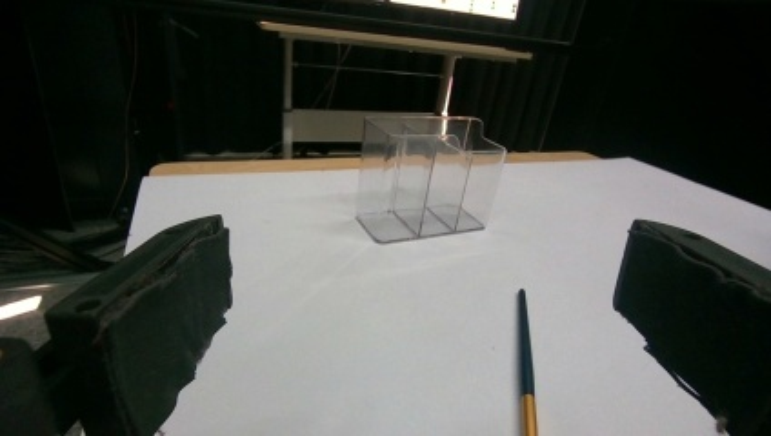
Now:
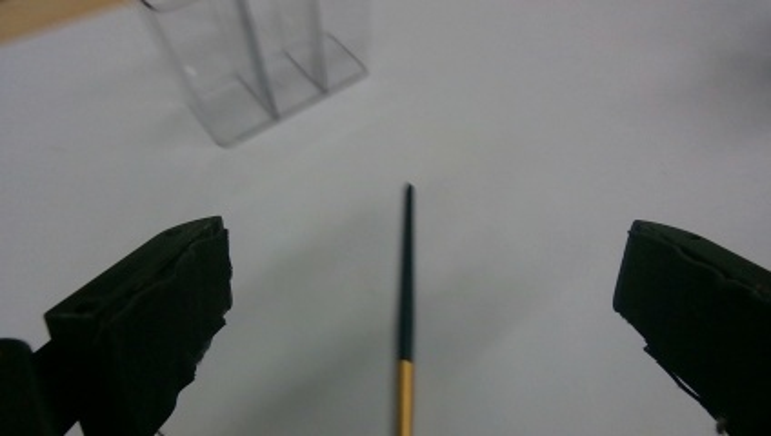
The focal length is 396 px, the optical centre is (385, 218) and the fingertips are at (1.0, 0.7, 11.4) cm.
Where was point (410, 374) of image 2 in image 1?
[532, 404]
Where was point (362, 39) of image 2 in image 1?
[483, 213]
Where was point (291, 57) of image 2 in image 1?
[432, 211]
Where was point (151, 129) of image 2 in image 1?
[328, 226]
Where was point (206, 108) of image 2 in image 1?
[370, 222]
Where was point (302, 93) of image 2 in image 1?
[438, 229]
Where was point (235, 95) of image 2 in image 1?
[391, 220]
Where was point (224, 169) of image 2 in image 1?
[375, 255]
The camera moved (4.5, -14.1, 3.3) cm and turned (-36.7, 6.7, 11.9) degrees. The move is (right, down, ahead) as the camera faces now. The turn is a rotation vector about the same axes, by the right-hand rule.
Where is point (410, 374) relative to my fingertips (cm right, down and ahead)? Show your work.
Same point in image 1: (532, 404)
Lens distortion: small
With the camera's turn undone = (532, 404) rotated by (36.7, -6.7, -11.9) degrees = (480, 111)
Parallax in y = 111 − 374 = -263 px
Pixels from centre = 111 − 218 = -107 px
Depth = (focal length × move down − pixels from centre × move ahead) / parallax = (396 × (-14.1) − (-107) × 3.3) / (-263) = (-5583.6 − (-353.1)) / (-263) = -5230.5 / (-263) = 19.9 cm
Right of the camera = (x − centre x) × depth / focal length = (410 − 385) × 19.9 / 396 = 1.3 cm
Down from the camera = (y − centre y) × depth / focal length = (374 − 218) × 19.9 / 396 = 7.8 cm
From the fingertips = (right, down, depth) − fingertips = (1.3, 7.8, 19.9) − (1.0, 0.7, 11.4) = (0.3, 7.1, 8.5) cm
Would closing now pinch that exact spot? no
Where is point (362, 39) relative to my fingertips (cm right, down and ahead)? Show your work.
Same point in image 1: (483, 213)
Lens distortion: small
With the camera's turn undone = (483, 213) rotated by (36.7, -6.7, -11.9) degrees = (418, -102)
Parallax in y = -102 − 39 = -141 px
Pixels from centre = -102 − 218 = -320 px
Depth = (focal length × move down − pixels from centre × move ahead) / parallax = (396 × (-14.1) − (-320) × 3.3) / (-141) = (-5583.6 − (-1056)) / (-141) = -4527.6 / (-141) = 32.1 cm
Right of the camera ≈ -1.9 cm
Down from the camera ≈ -14.7 cm
From the fingertips = (right, down, depth) − fingertips = (-1.9, -14.7, 32.1) − (1.0, 0.7, 11.4) = (-2.9, -15.4, 20.7) cm
Would closing now pinch that exact spot? no
